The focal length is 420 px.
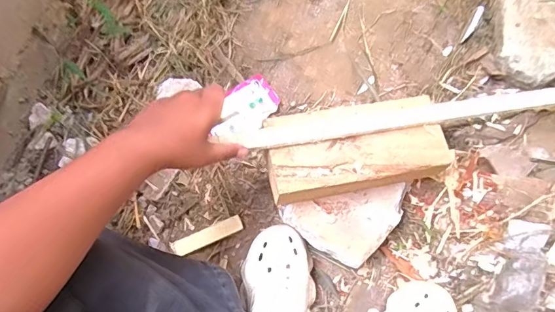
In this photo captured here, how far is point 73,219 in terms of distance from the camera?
13.96 inches

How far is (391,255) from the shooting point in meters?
0.701

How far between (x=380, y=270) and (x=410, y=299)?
2.64 inches

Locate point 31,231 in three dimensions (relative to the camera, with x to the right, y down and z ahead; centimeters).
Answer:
(-19.1, 5.9, 32.9)

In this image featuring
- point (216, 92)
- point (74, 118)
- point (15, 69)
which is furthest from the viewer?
point (74, 118)

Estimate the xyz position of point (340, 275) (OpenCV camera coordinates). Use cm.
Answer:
(10.1, 19.3, 68.2)

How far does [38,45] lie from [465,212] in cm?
77.9

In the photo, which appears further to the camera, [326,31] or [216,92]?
[326,31]

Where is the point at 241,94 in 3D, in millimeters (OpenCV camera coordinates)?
(-67, -115, 783)

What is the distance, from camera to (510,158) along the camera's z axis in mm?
761

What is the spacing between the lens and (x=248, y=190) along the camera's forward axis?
727 mm

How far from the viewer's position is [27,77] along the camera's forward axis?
28.02 inches

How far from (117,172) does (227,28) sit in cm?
50.1

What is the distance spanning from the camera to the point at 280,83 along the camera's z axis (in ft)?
2.584

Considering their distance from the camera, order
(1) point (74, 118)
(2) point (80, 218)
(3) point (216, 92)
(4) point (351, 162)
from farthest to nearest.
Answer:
(1) point (74, 118)
(4) point (351, 162)
(3) point (216, 92)
(2) point (80, 218)

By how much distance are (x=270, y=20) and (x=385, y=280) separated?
519mm

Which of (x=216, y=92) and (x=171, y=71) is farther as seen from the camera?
(x=171, y=71)

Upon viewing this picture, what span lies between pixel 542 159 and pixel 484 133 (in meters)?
0.112

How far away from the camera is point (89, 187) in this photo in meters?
0.374

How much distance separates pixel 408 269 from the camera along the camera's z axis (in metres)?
0.695

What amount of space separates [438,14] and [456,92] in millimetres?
159

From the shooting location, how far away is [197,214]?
27.78 inches

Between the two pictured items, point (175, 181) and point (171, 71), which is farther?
point (171, 71)
